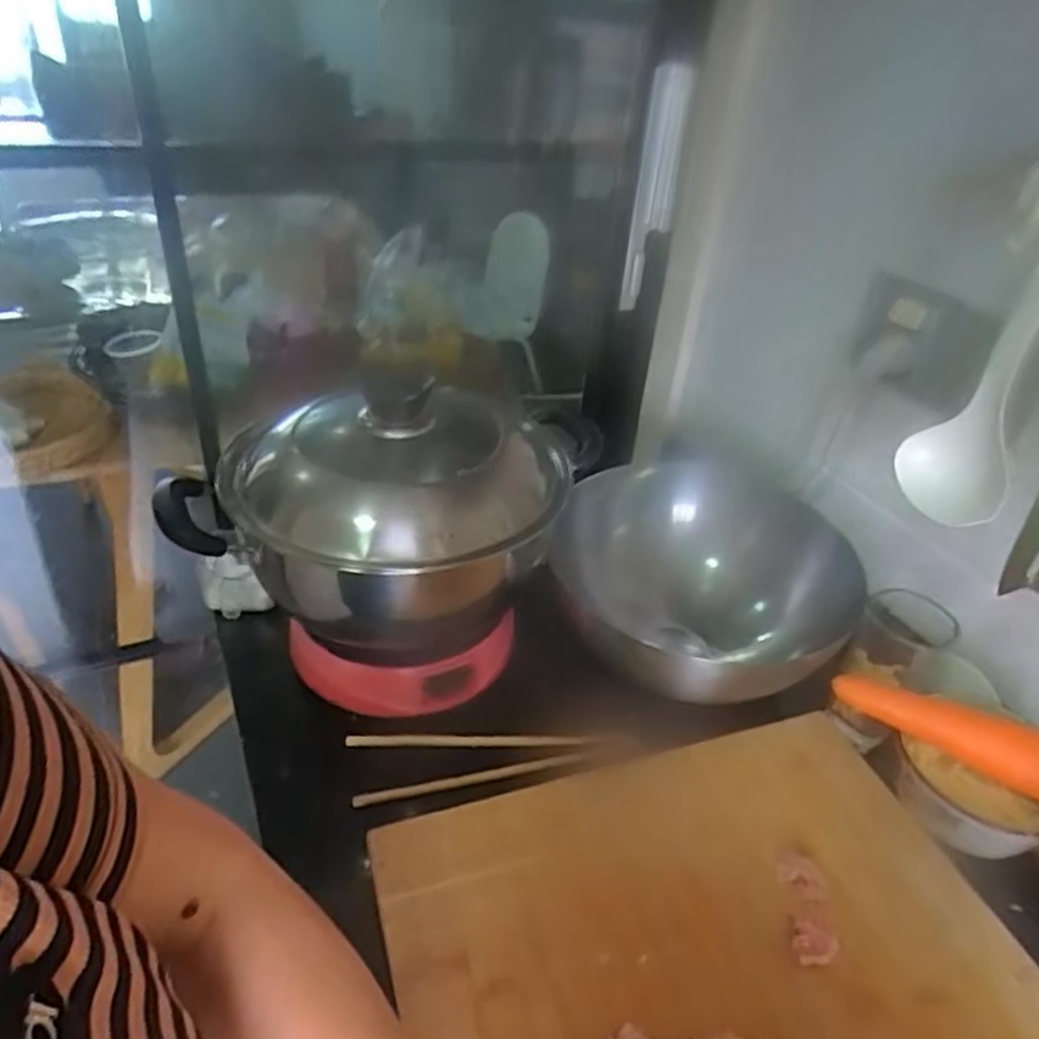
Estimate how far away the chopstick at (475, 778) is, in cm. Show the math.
Opposite edges: (350, 804), (599, 752)
Physical span ≈ 20.2 cm
Span in the image = √((599 - 350)² + (804 - 752)²) = 254 px
Focal length ≈ 750 px
Distance from the camera = focal length · physical span / span in the image = 750 · 20.2 / 254 = 59.6 cm
